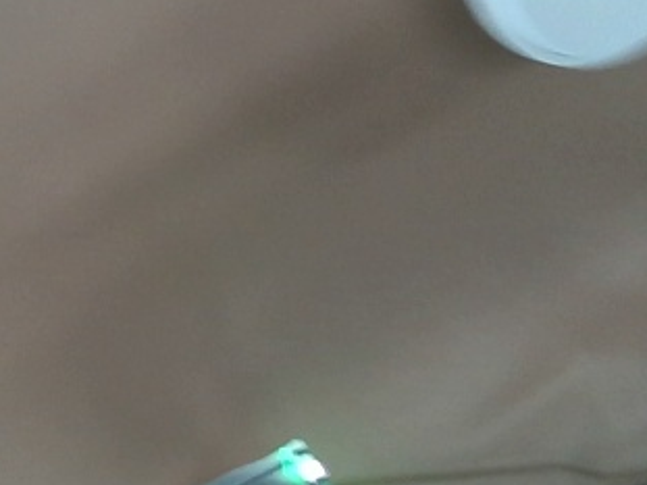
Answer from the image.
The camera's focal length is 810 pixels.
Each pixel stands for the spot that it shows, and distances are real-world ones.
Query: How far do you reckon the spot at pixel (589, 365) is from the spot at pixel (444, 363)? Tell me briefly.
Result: 132 millimetres
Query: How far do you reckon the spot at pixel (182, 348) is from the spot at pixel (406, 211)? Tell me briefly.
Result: 205 millimetres
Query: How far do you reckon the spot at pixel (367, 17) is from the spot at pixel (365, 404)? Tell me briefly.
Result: 330 millimetres
